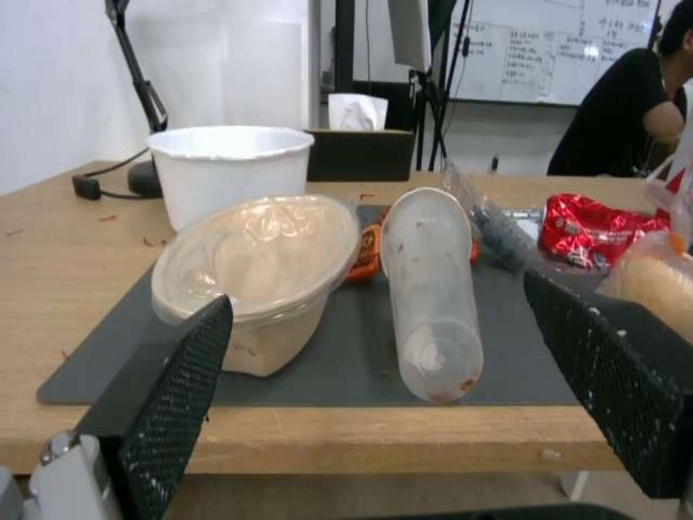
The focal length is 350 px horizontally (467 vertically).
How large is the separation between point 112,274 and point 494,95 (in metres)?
2.64

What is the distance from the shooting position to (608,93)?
1.63 meters

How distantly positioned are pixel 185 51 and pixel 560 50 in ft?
8.50

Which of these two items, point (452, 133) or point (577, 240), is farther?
point (452, 133)

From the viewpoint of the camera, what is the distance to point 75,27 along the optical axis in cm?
71.5

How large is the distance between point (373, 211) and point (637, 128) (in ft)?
5.41

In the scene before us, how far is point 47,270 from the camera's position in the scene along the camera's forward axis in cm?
39.1

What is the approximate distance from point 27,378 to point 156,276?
128mm

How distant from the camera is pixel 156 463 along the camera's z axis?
0.07m

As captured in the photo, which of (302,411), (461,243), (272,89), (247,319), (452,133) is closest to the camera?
(247,319)

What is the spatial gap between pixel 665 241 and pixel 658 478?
328 millimetres

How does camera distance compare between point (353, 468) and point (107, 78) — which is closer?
point (353, 468)

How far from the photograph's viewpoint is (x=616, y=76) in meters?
1.61

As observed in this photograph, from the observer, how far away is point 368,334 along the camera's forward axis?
309 mm

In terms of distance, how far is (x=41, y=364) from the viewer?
10.72 inches

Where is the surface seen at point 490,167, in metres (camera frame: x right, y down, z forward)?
(1.191, -0.590, 2.869)

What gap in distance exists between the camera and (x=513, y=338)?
0.31m

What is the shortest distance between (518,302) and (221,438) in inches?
11.80

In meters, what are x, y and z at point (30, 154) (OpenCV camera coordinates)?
(-0.706, -0.184, 0.782)

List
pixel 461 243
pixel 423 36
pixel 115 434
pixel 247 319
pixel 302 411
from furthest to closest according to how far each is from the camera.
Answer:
pixel 423 36 → pixel 461 243 → pixel 302 411 → pixel 247 319 → pixel 115 434

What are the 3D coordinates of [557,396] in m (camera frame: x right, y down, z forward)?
(0.155, 0.072, 0.255)

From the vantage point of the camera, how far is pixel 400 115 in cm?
247.0
